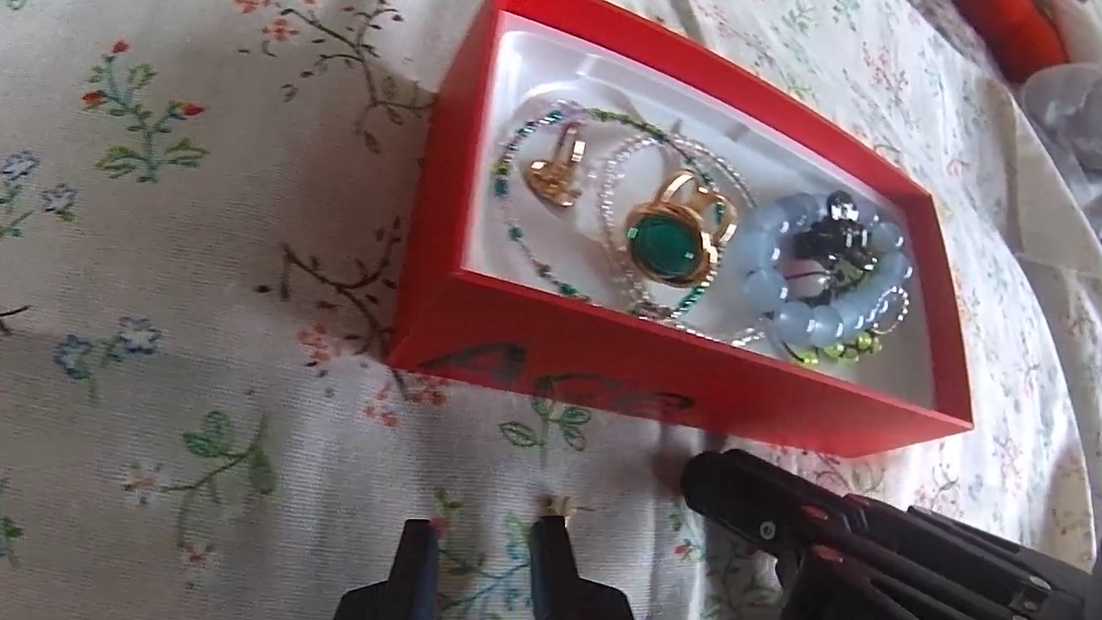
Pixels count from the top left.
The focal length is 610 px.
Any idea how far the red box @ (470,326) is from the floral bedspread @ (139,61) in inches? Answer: 4.9 inches
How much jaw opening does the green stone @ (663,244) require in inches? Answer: 0.7 inches
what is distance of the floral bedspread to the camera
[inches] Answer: 5.2 inches
